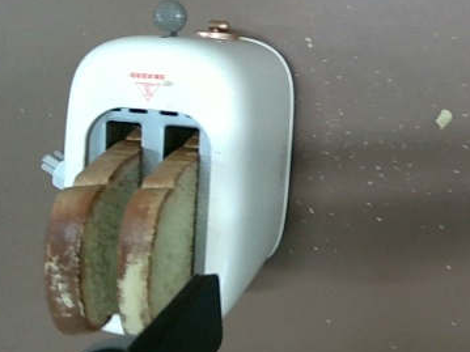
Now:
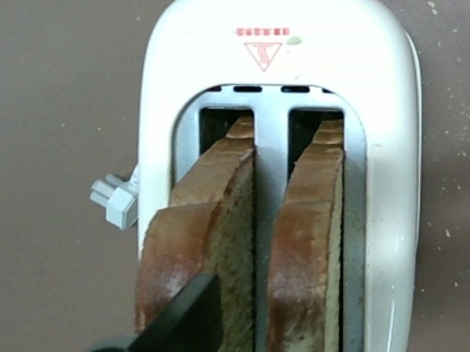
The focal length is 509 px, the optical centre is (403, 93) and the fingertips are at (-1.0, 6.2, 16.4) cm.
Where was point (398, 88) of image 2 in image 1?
[235, 117]
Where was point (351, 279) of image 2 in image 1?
[200, 235]
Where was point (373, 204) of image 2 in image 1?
[213, 189]
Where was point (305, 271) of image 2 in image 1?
[141, 226]
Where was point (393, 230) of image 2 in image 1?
[227, 205]
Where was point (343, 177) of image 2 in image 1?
[197, 171]
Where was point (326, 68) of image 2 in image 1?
[188, 102]
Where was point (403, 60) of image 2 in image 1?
[241, 99]
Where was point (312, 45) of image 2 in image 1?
[179, 86]
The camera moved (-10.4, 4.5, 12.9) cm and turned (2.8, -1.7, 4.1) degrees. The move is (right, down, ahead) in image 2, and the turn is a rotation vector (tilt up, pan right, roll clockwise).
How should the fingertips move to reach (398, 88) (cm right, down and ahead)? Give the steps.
In image 1: (235, 117)
Lens distortion: small
Corrected for the turn = (235, 117) rotated by (-2.8, 1.7, -4.1) degrees = (254, 153)
Disparity in x = 254 - 398 = -144 px
Pixels from centre = 254 - 403 = -149 px
Depth = (focal length * move right - pixels from centre * move ahead) / disparity = (509 * (-10.4) - (-149) * 12.9) / (-144) = (-5293.6 - (-1922.1)) / (-144) = -3371.5 / (-144) = 23.4 cm
Right of the camera = (x - centre x) * depth / focal length = (398 - 403) * 23.4 / 509 = -0.2 cm
Down from the camera = (y - centre y) * depth / focal length = (88 - 93) * 23.4 / 509 = -0.2 cm
From the fingertips = (right, down, depth) - fingertips = (-0.2, -0.2, 23.4) - (-1.0, 6.2, 16.4) = (0.8, -6.4, 7.0) cm
Between the fingers? no
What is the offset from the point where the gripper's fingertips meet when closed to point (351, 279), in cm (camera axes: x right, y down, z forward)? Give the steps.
In image 1: (200, 235)
Lens distortion: small
Corrected for the turn = (200, 235) rotated by (-2.8, 1.7, -4.1) degrees = (226, 274)
Disparity in x = 226 - 351 = -125 px
Pixels from centre = 226 - 403 = -177 px
Depth = (focal length * move right - pixels from centre * move ahead) / disparity = (509 * (-10.4) - (-177) * 12.9) / (-125) = (-5293.6 - (-2283.3)) / (-125) = -3010.3 / (-125) = 24.1 cm
Right of the camera = (x - centre x) * depth / focal length = (351 - 403) * 24.1 / 509 = -2.5 cm
Down from the camera = (y - centre y) * depth / focal length = (279 - 93) * 24.1 / 509 = 8.8 cm
From the fingertips = (right, down, depth) - fingertips = (-2.5, 8.8, 24.1) - (-1.0, 6.2, 16.4) = (-1.5, 2.6, 7.7) cm
Between the fingers? no
